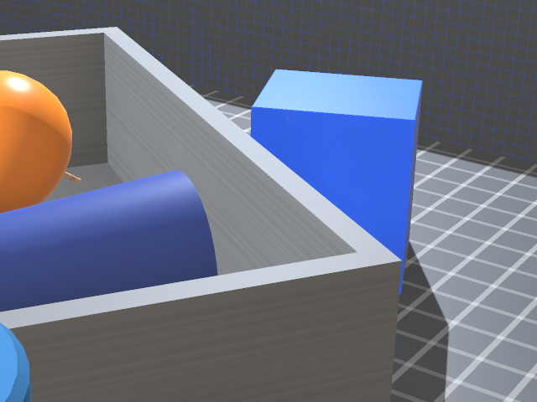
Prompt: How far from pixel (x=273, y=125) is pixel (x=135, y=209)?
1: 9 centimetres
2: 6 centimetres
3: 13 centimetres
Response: 1

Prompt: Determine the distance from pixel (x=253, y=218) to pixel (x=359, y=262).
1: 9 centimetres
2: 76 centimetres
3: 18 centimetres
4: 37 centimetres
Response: 1

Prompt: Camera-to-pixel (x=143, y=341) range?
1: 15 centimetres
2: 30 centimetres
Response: 2

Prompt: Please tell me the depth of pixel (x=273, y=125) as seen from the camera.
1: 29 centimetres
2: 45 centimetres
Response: 2

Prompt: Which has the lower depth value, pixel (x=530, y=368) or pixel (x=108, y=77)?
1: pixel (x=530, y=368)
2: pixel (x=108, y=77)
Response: 1

